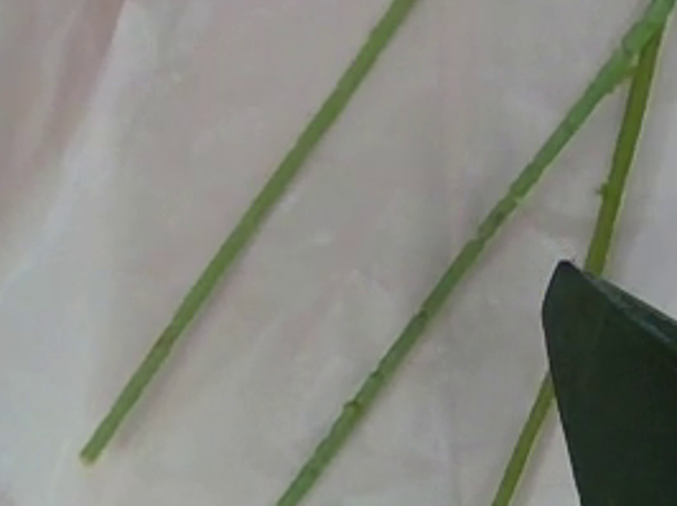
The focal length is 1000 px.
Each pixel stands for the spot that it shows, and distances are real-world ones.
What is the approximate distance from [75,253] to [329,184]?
9.2cm

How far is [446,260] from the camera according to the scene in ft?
0.991

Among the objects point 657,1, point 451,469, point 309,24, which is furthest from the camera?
point 309,24

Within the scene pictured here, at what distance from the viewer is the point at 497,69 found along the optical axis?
30.1cm

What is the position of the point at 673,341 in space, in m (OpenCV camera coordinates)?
(0.038, 0.010, 0.117)

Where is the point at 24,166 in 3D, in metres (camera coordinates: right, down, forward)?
(-0.106, -0.029, 0.330)

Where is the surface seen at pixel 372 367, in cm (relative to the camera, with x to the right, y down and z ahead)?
(1.0, 3.4, 30.7)

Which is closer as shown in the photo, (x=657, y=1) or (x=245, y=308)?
(x=657, y=1)

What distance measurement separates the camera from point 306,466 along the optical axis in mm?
312

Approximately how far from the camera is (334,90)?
0.317m

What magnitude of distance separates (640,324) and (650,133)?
17.8 centimetres

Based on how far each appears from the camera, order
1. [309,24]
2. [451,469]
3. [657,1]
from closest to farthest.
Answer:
[657,1], [451,469], [309,24]

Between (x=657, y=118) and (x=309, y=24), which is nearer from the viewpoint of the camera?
(x=657, y=118)

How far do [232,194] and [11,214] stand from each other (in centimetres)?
7.7

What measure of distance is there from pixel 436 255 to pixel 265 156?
2.53 inches

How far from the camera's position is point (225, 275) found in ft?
1.062

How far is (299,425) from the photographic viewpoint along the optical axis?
313 millimetres

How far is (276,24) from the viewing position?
0.324m

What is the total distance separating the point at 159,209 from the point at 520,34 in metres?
0.130

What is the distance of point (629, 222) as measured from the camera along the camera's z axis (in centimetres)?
28.6

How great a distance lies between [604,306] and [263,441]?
0.660 ft

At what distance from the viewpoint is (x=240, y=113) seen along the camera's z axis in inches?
12.83
